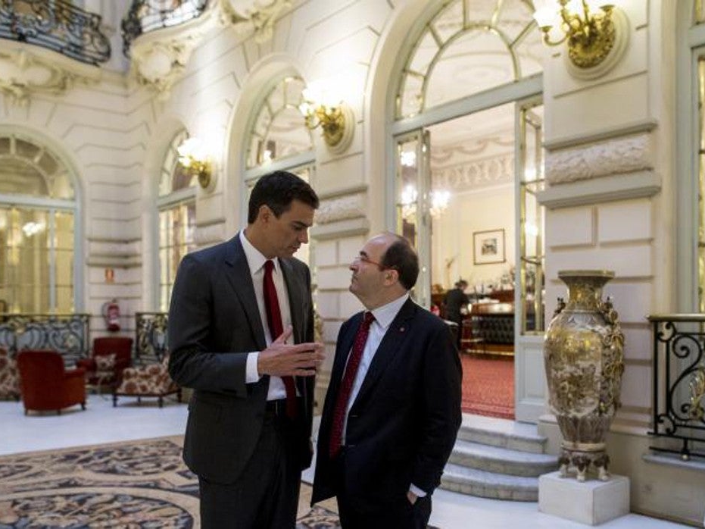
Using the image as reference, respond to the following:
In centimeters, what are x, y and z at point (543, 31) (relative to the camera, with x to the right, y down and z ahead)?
(132, -161, 487)

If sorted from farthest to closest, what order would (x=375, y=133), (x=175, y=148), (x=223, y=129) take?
(x=175, y=148) → (x=223, y=129) → (x=375, y=133)

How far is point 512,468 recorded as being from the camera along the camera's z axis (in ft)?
16.0

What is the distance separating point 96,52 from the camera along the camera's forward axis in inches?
475

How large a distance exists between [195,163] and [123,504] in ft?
19.7

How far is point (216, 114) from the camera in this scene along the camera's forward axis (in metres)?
9.86

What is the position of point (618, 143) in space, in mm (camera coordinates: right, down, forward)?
(1762, -801, 4630)

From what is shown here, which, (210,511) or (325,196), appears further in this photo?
(325,196)

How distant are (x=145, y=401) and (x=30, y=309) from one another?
322cm

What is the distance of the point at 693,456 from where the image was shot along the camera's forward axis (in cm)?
417

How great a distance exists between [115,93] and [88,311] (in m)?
3.76

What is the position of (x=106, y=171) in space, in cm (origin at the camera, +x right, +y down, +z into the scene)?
(-419, -158, 1233)

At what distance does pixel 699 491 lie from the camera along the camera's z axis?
407cm

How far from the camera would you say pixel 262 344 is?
2.12 metres

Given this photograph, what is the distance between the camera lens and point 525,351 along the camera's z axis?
560 cm

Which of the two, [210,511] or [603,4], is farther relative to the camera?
[603,4]

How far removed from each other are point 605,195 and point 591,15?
3.99 feet

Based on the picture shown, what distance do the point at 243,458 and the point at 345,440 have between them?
35 centimetres

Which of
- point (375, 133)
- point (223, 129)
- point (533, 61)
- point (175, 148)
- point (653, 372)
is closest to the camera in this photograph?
point (653, 372)

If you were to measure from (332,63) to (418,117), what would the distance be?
54.5 inches

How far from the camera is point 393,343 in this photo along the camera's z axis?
7.31 ft

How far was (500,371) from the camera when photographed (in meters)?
9.45

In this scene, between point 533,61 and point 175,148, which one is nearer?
point 533,61
